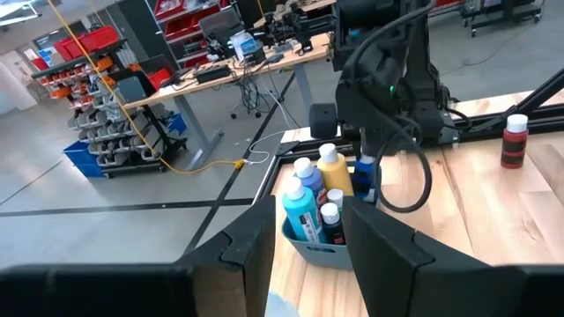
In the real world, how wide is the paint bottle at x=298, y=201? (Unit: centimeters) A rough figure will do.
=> 5 cm.
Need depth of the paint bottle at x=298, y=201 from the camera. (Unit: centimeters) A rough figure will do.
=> 43 cm.
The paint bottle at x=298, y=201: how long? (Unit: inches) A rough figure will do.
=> 4 in.
